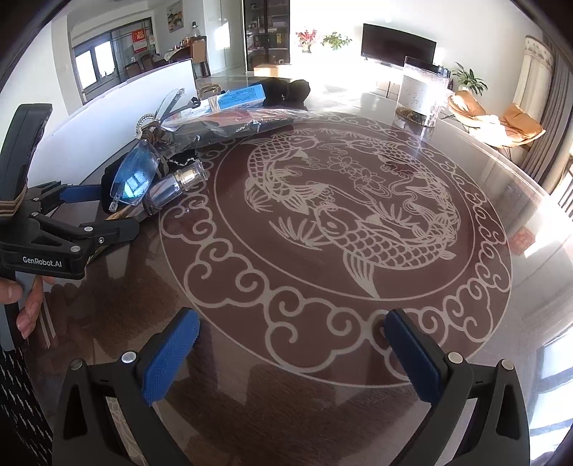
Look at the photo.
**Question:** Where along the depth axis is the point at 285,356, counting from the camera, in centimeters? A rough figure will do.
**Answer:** 11 centimeters

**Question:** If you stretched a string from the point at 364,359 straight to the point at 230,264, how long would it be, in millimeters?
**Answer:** 99 millimeters

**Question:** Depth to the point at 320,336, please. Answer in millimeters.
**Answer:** 112 millimeters

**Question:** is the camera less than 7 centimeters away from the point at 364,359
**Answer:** no

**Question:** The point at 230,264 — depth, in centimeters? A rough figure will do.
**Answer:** 14 centimeters

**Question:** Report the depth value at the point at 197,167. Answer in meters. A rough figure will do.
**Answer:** 0.16 meters

